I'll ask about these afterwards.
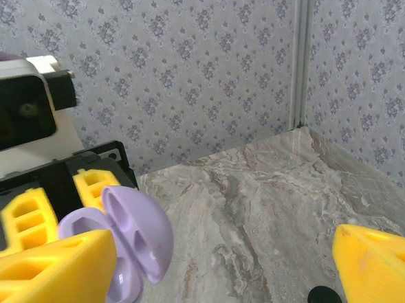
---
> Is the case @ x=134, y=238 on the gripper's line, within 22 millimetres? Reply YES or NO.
NO
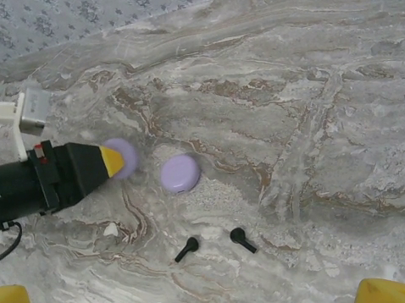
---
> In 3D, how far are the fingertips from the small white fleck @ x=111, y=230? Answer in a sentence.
I'd put it at 340 millimetres.
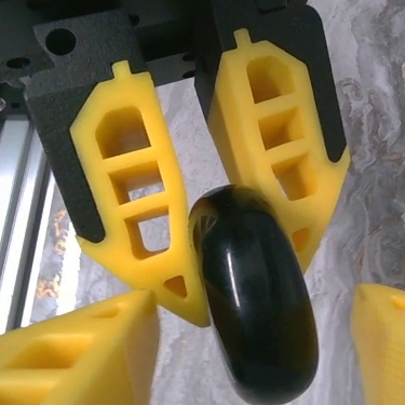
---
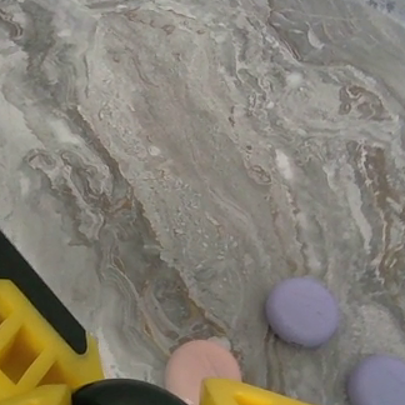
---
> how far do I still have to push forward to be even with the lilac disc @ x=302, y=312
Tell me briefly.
Roughly 206 millimetres ahead of the tips.
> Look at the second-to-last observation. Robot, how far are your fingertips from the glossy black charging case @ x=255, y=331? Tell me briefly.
14 millimetres.
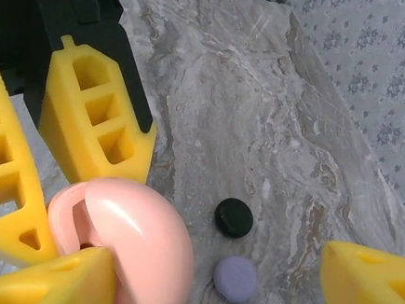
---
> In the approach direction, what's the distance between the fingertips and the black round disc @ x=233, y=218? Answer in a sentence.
That'd be 274 millimetres.
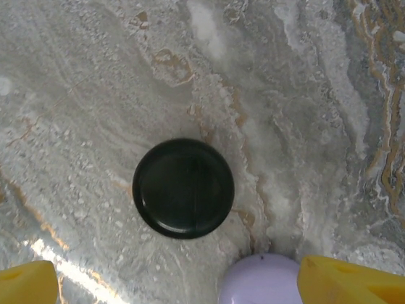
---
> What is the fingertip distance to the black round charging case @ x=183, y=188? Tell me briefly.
Around 44 millimetres, I'd say.
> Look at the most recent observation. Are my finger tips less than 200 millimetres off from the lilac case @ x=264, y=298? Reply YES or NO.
YES
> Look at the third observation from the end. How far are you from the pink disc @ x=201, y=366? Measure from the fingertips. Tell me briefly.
235 millimetres.
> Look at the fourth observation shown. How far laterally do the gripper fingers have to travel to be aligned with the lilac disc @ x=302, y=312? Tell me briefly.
116 millimetres right, roughly.
